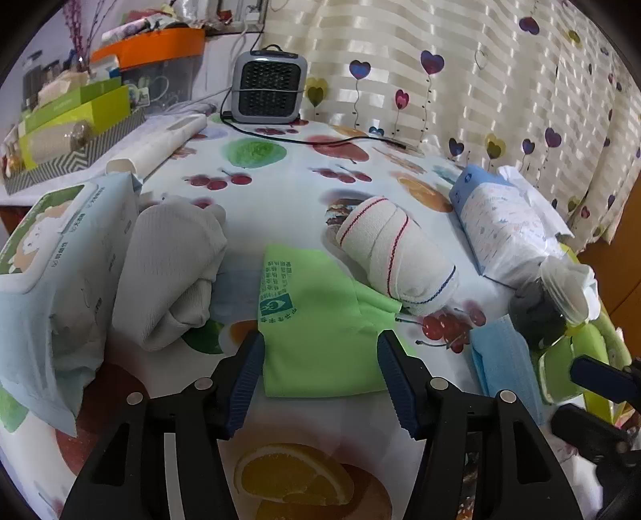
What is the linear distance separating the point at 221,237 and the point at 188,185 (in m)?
0.122

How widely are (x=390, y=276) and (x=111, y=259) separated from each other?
0.547 ft

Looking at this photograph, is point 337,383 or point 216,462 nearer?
point 216,462

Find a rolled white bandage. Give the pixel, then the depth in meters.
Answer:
(395, 252), 0.133 meters

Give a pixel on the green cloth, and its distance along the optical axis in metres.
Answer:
(317, 320), 0.133 metres

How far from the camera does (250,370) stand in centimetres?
9.4

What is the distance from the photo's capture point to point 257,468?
8.3 cm

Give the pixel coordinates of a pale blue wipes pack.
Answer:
[60, 272]

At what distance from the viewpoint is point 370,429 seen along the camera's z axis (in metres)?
0.105

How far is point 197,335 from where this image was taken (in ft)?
0.397

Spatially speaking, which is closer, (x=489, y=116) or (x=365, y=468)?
(x=365, y=468)

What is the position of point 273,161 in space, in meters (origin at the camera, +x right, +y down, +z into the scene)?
(-0.054, -0.128, 0.263)

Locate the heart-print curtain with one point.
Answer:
(461, 80)

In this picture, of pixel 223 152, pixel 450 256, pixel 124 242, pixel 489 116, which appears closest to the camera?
pixel 124 242

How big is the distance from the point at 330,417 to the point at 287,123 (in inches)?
17.05

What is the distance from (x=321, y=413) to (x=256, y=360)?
42 millimetres

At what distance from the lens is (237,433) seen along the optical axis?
9.3 cm

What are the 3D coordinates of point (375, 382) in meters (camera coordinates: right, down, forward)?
(0.029, 0.057, 0.116)

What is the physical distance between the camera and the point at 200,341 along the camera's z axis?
0.119 metres

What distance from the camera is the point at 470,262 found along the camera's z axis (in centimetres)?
20.9

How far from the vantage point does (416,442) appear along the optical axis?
101 mm

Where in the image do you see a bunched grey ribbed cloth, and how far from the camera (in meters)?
(176, 272), 0.104 meters
